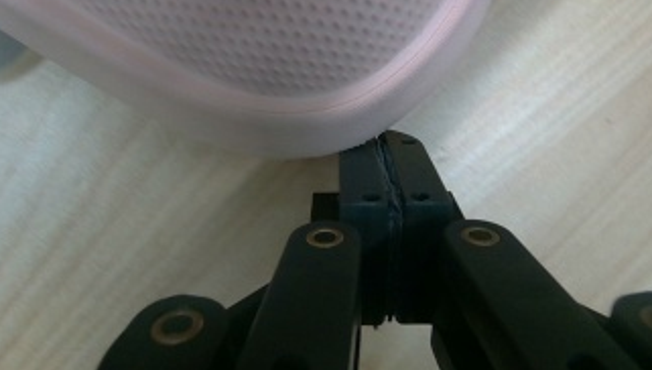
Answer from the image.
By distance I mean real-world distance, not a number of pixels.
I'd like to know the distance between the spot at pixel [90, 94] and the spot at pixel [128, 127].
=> 0.5 in
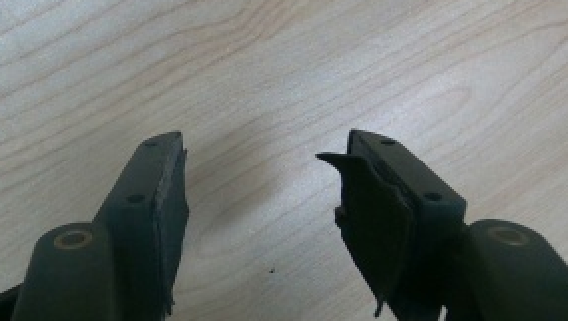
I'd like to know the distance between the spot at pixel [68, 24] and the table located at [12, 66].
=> 0.8 in
